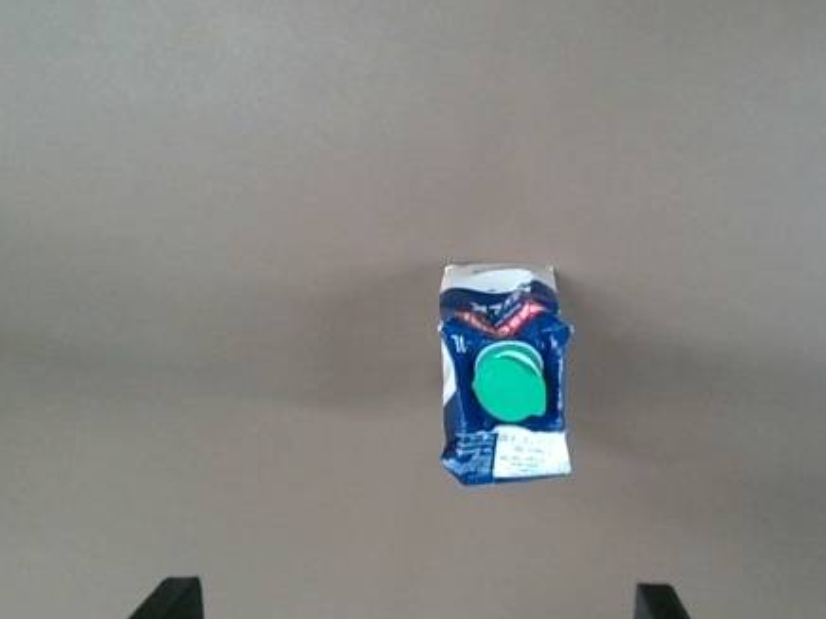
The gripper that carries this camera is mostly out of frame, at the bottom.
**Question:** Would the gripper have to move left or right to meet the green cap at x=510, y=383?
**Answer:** Going by the photo, right.

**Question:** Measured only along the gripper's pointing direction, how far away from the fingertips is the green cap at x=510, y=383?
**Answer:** Roughly 6 inches.

